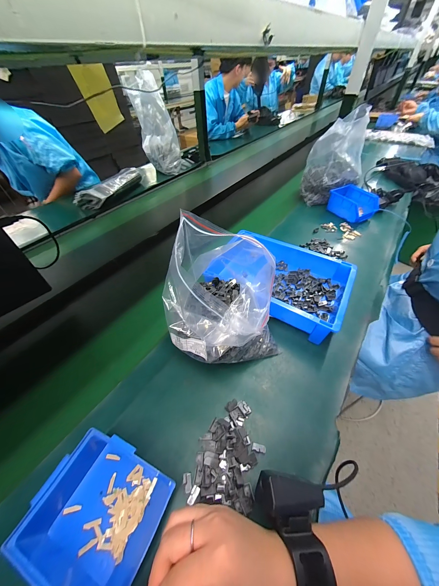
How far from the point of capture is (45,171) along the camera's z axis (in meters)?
1.000

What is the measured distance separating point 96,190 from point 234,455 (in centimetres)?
101.3

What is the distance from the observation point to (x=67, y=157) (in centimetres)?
99.3

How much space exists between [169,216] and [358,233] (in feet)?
3.092

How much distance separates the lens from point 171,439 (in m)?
0.335

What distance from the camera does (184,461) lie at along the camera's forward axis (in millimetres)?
316

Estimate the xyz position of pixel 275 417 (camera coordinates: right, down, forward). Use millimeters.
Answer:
(94, 209, 357)

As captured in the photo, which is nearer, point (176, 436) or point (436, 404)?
point (176, 436)

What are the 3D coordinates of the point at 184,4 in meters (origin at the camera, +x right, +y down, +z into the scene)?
(-0.036, -0.296, 0.218)

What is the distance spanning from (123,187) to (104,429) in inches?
37.26

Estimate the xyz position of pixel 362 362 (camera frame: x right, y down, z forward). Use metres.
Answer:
(0.429, 0.208, 0.636)

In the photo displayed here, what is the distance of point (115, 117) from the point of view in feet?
2.599

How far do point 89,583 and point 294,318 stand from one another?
0.459 m

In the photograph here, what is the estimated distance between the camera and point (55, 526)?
26.8 centimetres

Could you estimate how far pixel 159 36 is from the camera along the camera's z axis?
8.27 inches

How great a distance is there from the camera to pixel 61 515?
27.6 cm

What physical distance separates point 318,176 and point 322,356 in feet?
2.347

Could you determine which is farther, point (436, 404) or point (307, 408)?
point (436, 404)

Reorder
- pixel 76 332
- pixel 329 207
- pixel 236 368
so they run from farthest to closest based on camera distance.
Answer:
pixel 329 207 → pixel 76 332 → pixel 236 368

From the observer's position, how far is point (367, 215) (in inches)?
30.20

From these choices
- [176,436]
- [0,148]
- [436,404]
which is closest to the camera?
[176,436]

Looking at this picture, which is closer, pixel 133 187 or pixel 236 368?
pixel 236 368

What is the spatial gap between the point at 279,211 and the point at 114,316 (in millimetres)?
715
